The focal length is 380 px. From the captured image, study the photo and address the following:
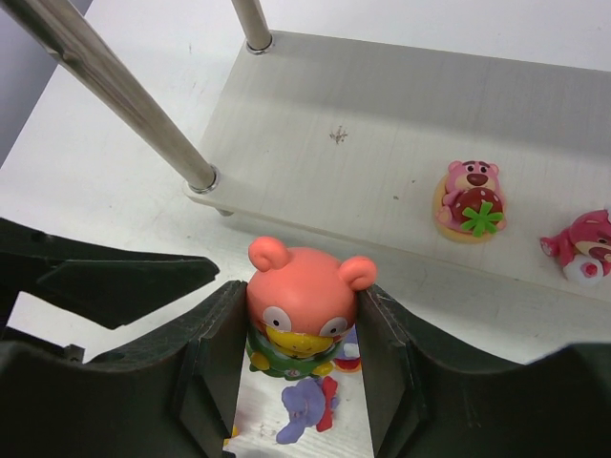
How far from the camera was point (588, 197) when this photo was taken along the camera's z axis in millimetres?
288

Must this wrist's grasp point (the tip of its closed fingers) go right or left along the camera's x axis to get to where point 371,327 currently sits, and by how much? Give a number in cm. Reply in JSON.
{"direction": "right", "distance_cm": 2.3}

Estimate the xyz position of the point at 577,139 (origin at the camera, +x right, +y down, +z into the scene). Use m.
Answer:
(0.224, -0.072, 0.305)

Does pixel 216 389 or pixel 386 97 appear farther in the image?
pixel 386 97

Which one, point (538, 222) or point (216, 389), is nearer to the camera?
point (216, 389)

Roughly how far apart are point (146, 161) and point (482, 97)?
374 millimetres

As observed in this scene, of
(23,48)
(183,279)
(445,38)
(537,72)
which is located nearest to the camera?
(183,279)

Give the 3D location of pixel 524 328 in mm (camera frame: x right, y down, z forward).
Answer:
(193, 88, 325)

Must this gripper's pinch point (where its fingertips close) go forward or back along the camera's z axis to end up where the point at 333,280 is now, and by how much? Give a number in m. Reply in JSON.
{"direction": "back", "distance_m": 0.021}

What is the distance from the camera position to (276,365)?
14.0 cm

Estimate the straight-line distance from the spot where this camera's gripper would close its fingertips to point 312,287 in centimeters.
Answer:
2.6

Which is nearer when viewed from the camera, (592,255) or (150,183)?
(592,255)

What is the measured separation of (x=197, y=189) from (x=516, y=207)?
275 mm

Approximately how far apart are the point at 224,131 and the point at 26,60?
0.37 meters

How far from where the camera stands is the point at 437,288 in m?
0.35

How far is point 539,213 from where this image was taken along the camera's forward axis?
290 mm

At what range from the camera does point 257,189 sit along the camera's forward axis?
34.1 centimetres

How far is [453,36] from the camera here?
0.44m

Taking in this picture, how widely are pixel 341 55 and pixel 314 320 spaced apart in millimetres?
327

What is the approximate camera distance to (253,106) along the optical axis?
37.5 centimetres

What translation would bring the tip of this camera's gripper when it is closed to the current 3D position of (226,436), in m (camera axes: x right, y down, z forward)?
(-0.019, 0.042, -0.041)

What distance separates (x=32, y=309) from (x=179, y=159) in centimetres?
27.3

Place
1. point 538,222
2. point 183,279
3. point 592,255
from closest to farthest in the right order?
point 183,279, point 592,255, point 538,222

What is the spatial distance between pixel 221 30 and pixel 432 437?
0.56 metres

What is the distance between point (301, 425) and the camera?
270mm

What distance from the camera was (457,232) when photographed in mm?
279

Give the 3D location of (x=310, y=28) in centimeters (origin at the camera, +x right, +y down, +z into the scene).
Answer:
(0.9, -25.7, 48.1)
